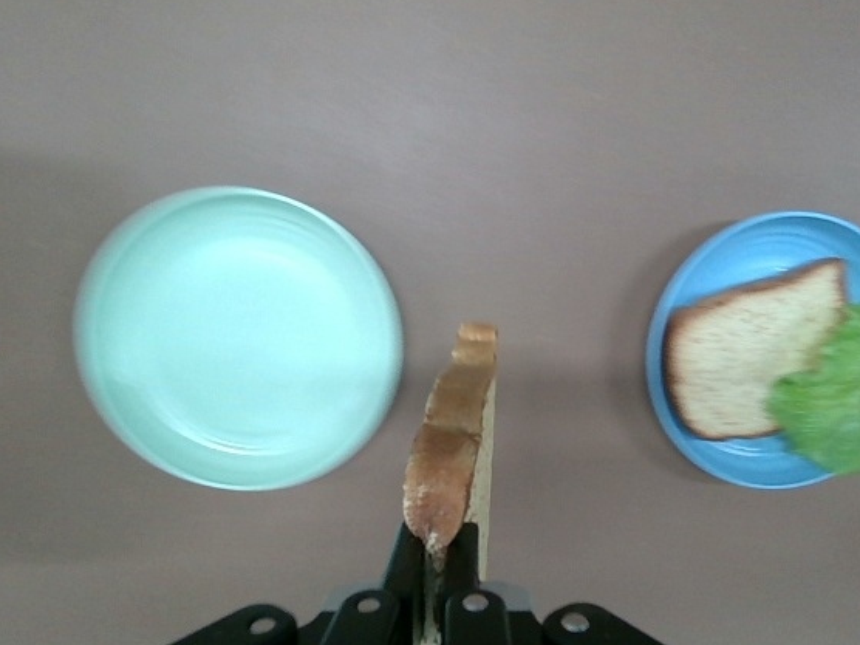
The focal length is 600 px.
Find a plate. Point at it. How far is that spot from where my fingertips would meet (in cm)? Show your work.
Where the fingertips would meet: pixel (435, 558), depth: about 16.4 cm
Plate: pixel (240, 336), depth: about 40.7 cm
Forward = object depth - fingertip depth = 40.7 - 16.4 = 24.3 cm
Right of the fingertips: about -14.8 cm
Down from the fingertips: about -5.9 cm
Straight-line distance = sqrt(forward^2 + right^2 + down^2) = sqrt(24.3^2 + (-14.8)^2 + (-5.9)^2) = 29.1 cm
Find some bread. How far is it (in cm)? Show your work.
Position in the image: (744, 336)
Edges: (666, 389), (827, 336)
Apparent size = sqrt((827 - 666)^2 + (389 - 336)^2) = 169 px
Real size: about 11.8 cm
Distance = focal length * real size / apparent size = 600 * 11.8 / 169 = 41.9 cm
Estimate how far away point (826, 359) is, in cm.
41.6
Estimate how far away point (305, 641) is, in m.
0.113
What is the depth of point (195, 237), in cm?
39.2
